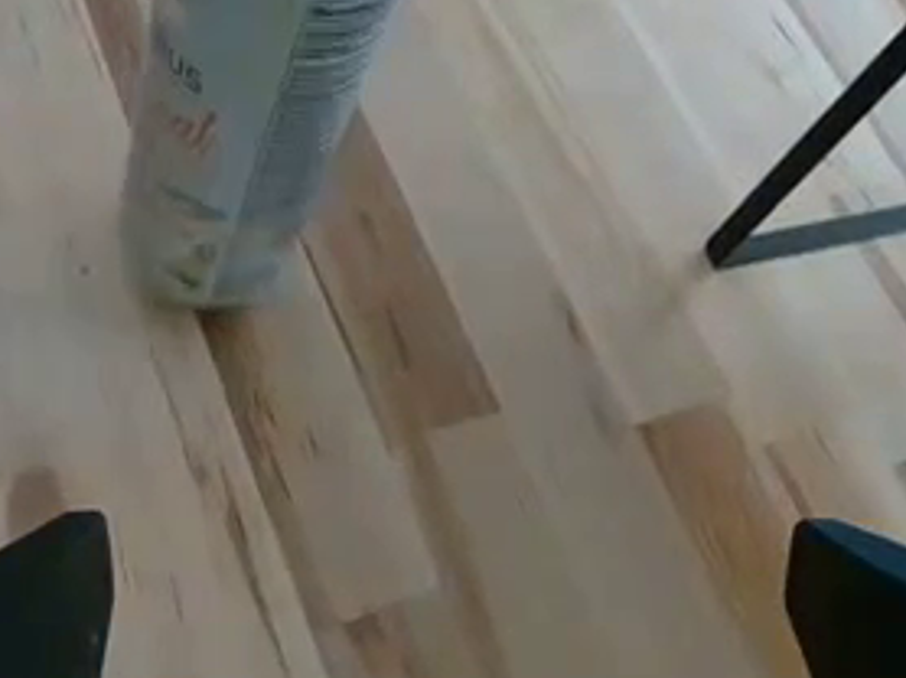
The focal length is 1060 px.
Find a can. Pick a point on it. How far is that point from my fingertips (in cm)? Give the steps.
Where the fingertips would meet: pixel (481, 556), depth ≈ 10.9 cm
Can: pixel (268, 21), depth ≈ 24.0 cm
Forward = object depth − fingertip depth = 24.0 − 10.9 = 13.1 cm
Right of the fingertips ≈ -3.6 cm
Down from the fingertips ≈ -9.9 cm
Distance = √(forward² + right² + down²) = √(13.1² + (-3.6)² + (-9.9)²) = 16.8 cm
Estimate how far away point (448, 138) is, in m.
0.411
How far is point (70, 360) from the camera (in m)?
0.337
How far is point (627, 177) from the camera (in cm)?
42.2
